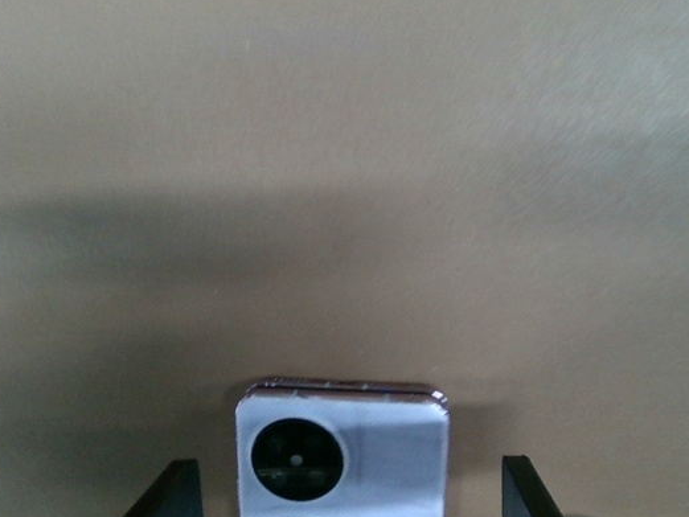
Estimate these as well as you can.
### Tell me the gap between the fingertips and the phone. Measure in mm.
Approximately 7 millimeters.

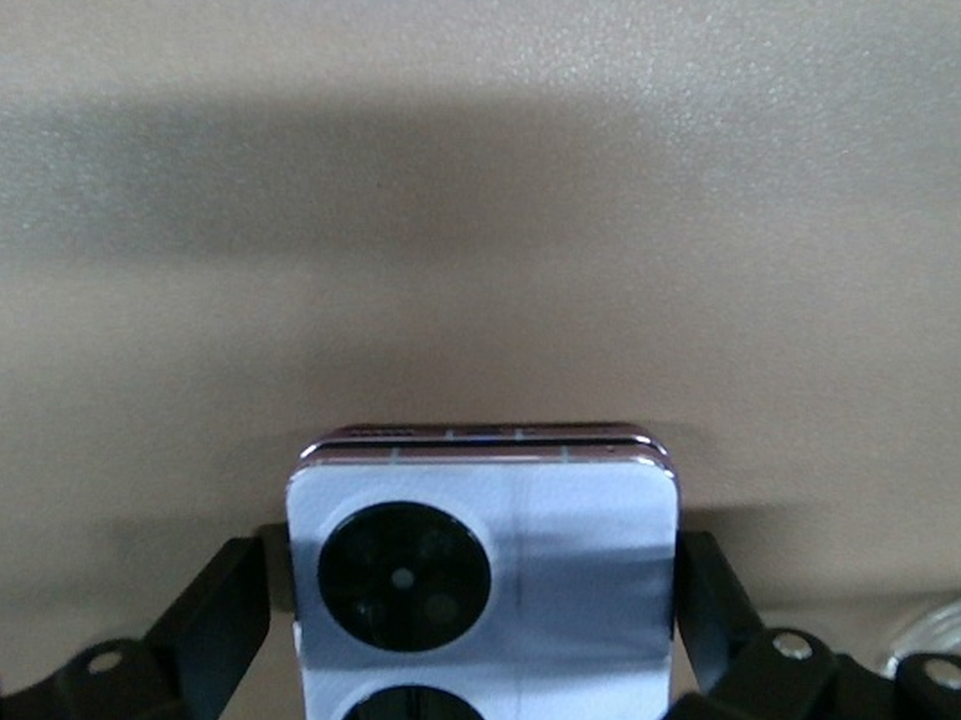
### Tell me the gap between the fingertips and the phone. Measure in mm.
Approximately 33 millimeters.

